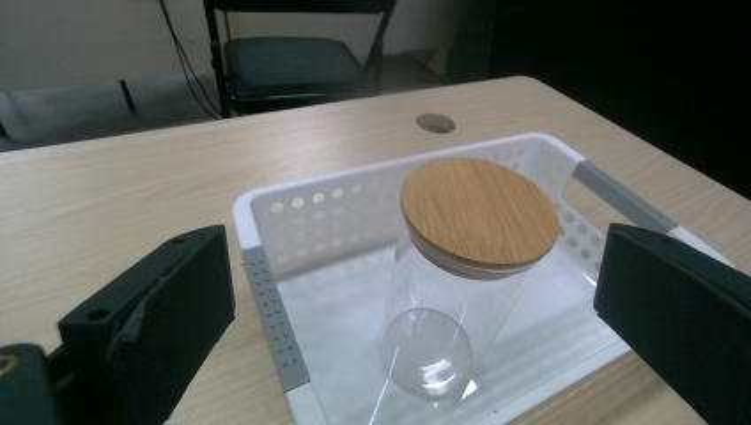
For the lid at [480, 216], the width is 6.3 centimeters.
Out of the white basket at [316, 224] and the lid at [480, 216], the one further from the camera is the white basket.
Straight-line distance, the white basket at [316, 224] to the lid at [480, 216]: 14.1 centimeters.
